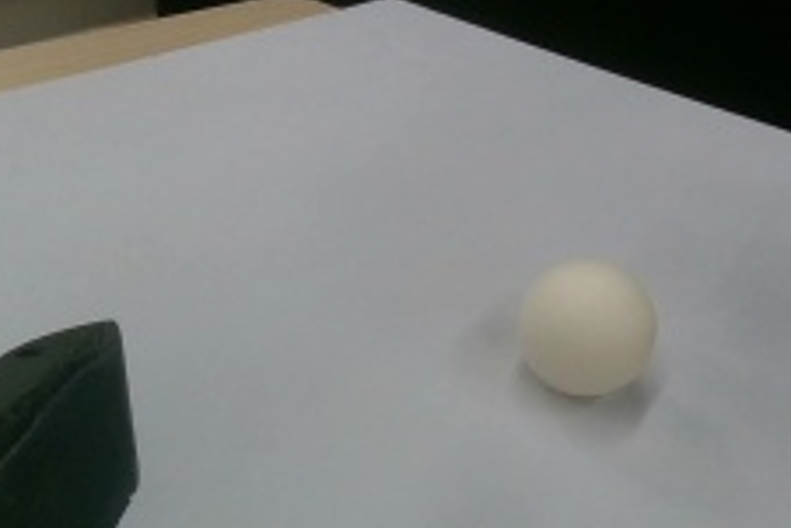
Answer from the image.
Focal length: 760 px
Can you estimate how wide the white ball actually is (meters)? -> Something like 0.038 metres.
